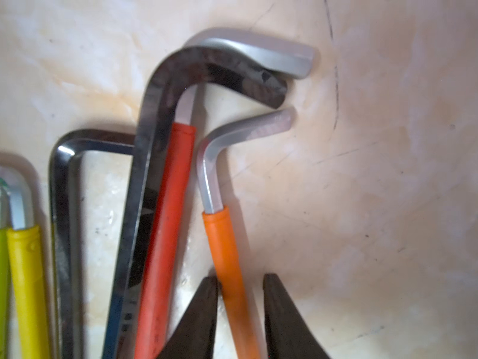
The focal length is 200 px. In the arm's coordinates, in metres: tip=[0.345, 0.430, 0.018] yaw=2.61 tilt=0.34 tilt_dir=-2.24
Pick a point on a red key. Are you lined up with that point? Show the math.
Red key: at (166, 218)
Spot straight below the gripper: (246, 294)
Gap right in the image ≈ -0.034 m
Gap up in the image ≈ 0.038 m
Image right, in the arm's axes = (cos(yaw), sin(yaw)) = (cos(2.61), sin(2.61)) = (-0.862, 0.507)
Image up, in the arm's axes = (-sin(yaw), cos(yaw)) = (-0.507, -0.862)
Move = gap right × image right + gap up × image up = -0.034 × (-0.862, 0.507) + 0.038 × (-0.507, -0.862) = (0.010, -0.050) m
Target = tip + move = (0.345, 0.430) + (0.010, -0.050) = (0.355, 0.380) m
Distance to move = √(0.010² + (-0.050)²) = 0.051 m
Lined up (within 0.02 m)? 0.051 ≥ 0.02, so no
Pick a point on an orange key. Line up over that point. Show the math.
Orange key: at (224, 245)
Spot straight below the gripper: (246, 294)
Gap right in the image ≈ -0.010 m
Gap up in the image ≈ 0.025 m
Image right, in the arm's axes = (cos(yaw), sin(yaw)) = (cos(2.61), sin(2.61)) = (-0.862, 0.507)
Image up, in the arm's axes = (-sin(yaw), cos(yaw)) = (-0.507, -0.862)
Move = gap right × image right + gap up × image up = -0.010 × (-0.862, 0.507) + 0.025 × (-0.507, -0.862) = (-0.004, -0.027) m
Target = tip + move = (0.345, 0.430) + (-0.004, -0.027) = (0.341, 0.403) m
Distance to move = √((-0.004)² + (-0.027)²) = 0.027 m
Lined up before the move (within 0.02 m)? 0.027 ≥ 0.02, so no
